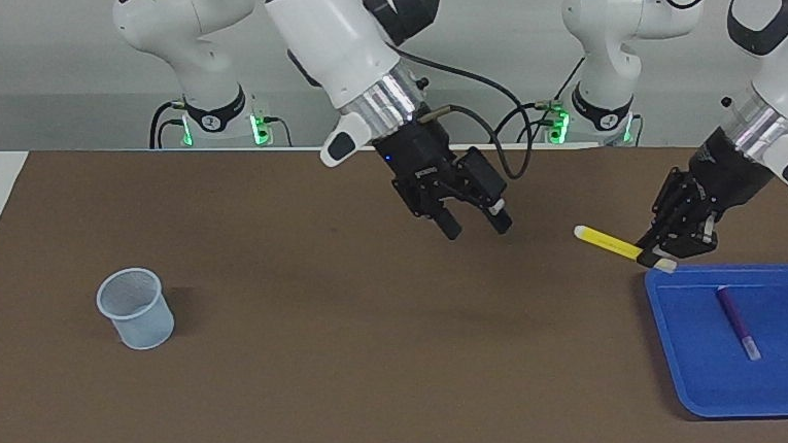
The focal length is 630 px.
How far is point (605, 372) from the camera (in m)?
0.968
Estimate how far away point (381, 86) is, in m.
0.638
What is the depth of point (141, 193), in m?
1.166
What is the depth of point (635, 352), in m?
0.990
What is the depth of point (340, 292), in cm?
104.5
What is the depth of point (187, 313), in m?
1.016
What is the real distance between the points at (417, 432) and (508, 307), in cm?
26.2
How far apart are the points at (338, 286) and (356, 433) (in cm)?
25.5
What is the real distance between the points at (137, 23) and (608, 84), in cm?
87.0
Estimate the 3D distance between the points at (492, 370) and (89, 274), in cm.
68.3
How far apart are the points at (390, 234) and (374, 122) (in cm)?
47.1
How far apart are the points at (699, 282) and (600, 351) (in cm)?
22.5
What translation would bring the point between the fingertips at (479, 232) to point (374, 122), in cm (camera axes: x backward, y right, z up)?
10.1, -11.9, 10.8
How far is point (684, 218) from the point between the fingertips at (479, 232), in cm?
22.7
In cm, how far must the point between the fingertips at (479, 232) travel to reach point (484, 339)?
28.9
